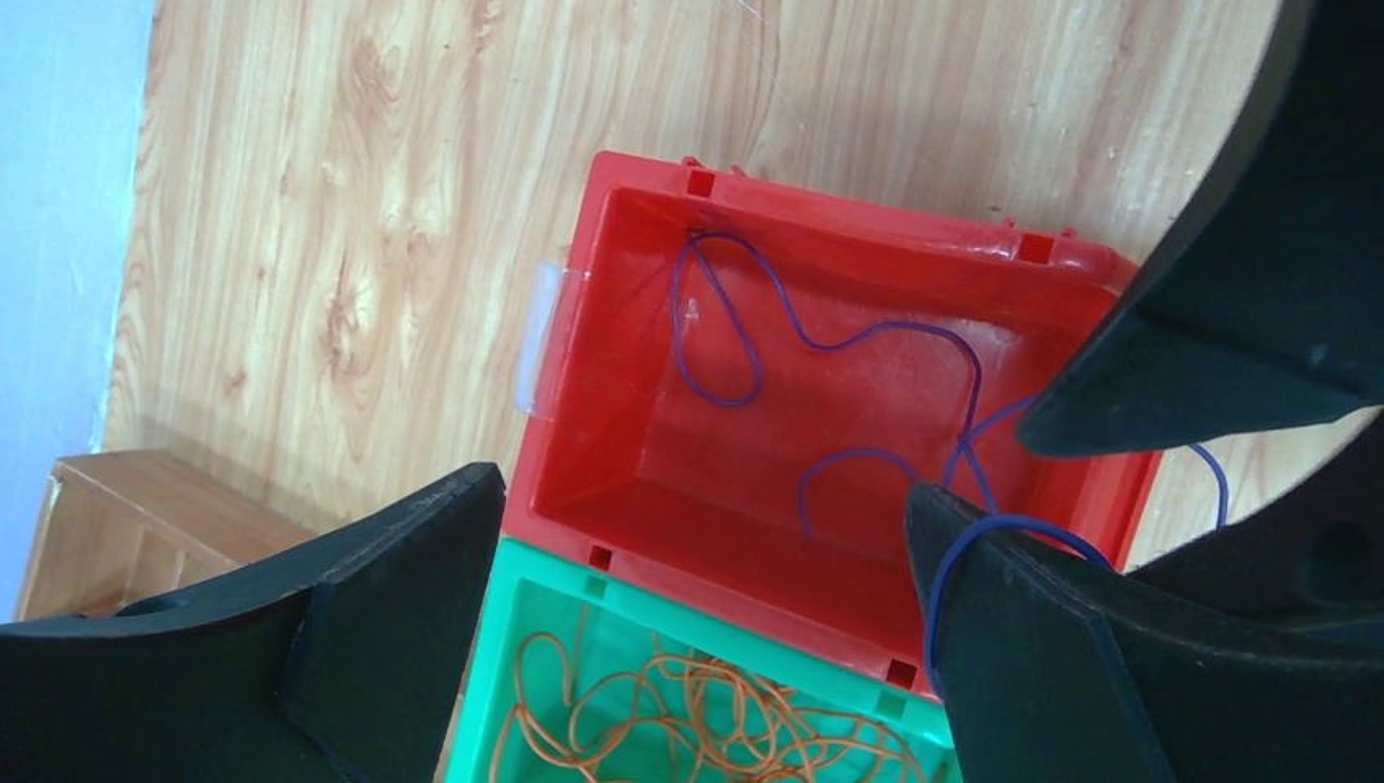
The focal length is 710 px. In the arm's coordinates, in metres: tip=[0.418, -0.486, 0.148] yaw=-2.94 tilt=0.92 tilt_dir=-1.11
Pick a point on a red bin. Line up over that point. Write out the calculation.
Red bin: at (865, 217)
Spot straight below the gripper: (809, 450)
Offset right in the picture ≈ 0.028 m
Offset up in the picture ≈ 0.067 m
Picture right, in the arm's axes = (cos(yaw), sin(yaw)) = (cos(-2.94), sin(-2.94)) = (-0.980, -0.200)
Picture up, in the arm's axes = (-sin(yaw), cos(yaw)) = (0.200, -0.980)
Move = offset right × picture right + offset up × picture up = 0.028 × (-0.980, -0.200) + 0.067 × (0.200, -0.980) = (-0.014, -0.071) m
Goal = tip + move = (0.418, -0.486) + (-0.014, -0.071) = (0.404, -0.557) m
Distance to move = √((-0.014)² + (-0.071)²) = 0.072 m
Already lined up (within 0.02 m)? 0.072 ≥ 0.02, so no
